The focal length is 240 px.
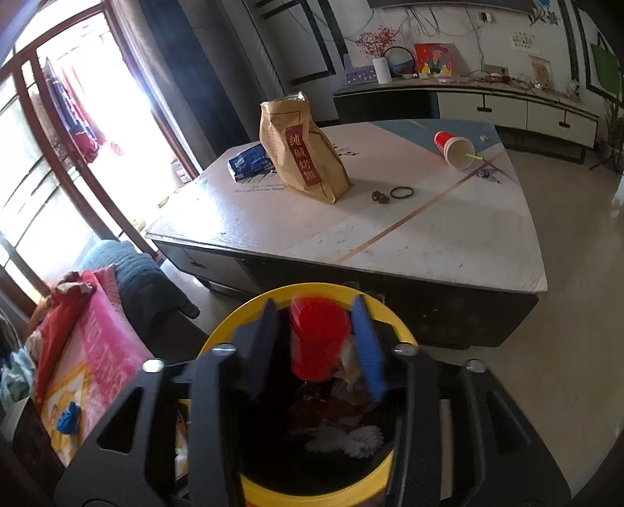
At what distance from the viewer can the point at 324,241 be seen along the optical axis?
0.468m

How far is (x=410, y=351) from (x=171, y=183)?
3.154 meters

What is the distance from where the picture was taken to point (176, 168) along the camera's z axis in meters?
2.491

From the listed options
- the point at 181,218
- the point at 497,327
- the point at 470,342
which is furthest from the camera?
the point at 181,218

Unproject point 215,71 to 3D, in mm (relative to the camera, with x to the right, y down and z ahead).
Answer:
(-765, -1396, 1408)

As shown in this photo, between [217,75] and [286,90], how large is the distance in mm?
602

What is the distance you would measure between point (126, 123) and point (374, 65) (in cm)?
228.3

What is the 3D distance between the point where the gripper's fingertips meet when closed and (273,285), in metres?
0.490

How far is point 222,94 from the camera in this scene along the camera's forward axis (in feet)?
5.009

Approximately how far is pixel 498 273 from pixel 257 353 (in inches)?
14.71

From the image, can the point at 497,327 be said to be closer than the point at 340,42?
Yes

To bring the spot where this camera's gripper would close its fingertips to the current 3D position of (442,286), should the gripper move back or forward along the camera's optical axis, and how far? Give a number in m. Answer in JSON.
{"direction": "forward", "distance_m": 0.199}

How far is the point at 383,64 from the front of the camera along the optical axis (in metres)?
1.245

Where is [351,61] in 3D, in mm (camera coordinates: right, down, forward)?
(310, -1480, 1472)

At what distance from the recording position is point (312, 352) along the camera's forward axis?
0.119 m

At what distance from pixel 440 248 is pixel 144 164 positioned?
2747 millimetres

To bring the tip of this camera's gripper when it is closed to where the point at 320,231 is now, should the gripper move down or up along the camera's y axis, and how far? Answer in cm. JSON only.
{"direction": "up", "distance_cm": 7.1}

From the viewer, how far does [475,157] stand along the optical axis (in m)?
0.419

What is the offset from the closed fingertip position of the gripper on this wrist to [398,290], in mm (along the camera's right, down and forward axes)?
(144, 35, 255)

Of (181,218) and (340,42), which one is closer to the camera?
(181,218)

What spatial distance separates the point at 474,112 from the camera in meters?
1.067

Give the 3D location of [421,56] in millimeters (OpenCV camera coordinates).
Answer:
(792, -1383, 1186)

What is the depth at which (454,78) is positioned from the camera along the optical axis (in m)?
1.094

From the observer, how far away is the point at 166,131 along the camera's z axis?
1459 millimetres

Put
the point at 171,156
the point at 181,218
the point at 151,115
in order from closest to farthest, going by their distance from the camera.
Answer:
the point at 181,218
the point at 151,115
the point at 171,156

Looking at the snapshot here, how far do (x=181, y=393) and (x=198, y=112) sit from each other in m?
1.859
